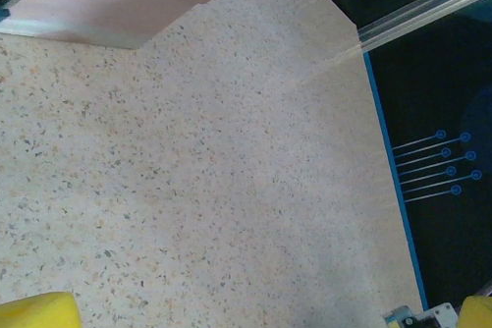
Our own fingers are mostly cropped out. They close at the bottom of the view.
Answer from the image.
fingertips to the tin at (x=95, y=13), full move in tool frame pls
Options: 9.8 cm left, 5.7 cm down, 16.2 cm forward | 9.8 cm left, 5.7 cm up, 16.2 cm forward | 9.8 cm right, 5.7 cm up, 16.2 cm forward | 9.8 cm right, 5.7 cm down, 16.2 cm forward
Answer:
9.8 cm left, 5.7 cm up, 16.2 cm forward
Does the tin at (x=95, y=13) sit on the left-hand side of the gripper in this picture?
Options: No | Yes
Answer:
Yes
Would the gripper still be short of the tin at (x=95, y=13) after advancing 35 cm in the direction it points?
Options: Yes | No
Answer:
No
